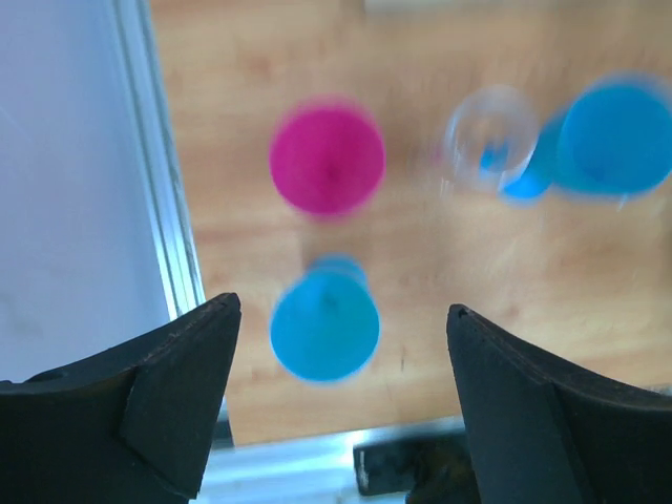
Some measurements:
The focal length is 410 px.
which is nearer, the metal rail seen at <168, 200> or pixel <128, 415> pixel <128, 415>
Farther one, pixel <488, 168> or pixel <255, 36>? pixel <255, 36>
Let me know the depth of pixel <482, 271>. 46.2 cm
What distance separates pixel <390, 383> from the camera? 47.8 cm
By what amount is pixel <110, 125> deeper than pixel <59, 139>? 8.0 cm
